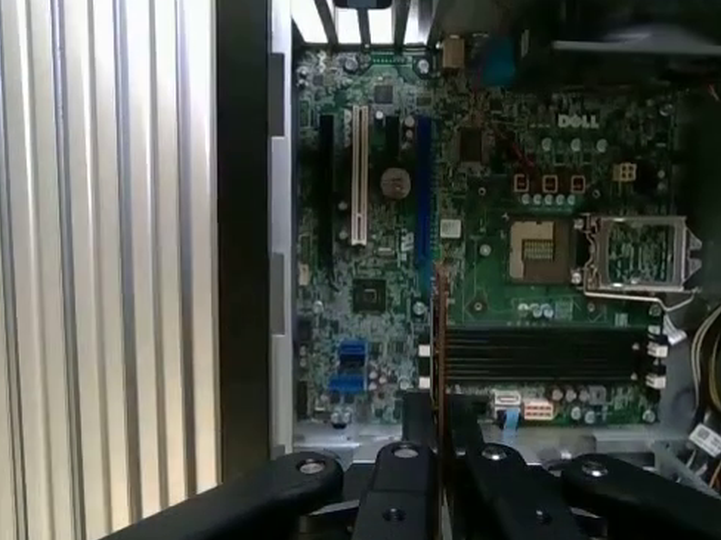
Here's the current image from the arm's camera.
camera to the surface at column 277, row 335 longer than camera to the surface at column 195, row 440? No.
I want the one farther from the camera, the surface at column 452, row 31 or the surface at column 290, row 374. The surface at column 452, row 31.
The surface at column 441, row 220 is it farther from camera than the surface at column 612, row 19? Yes.
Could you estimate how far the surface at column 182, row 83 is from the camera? About 0.386m.
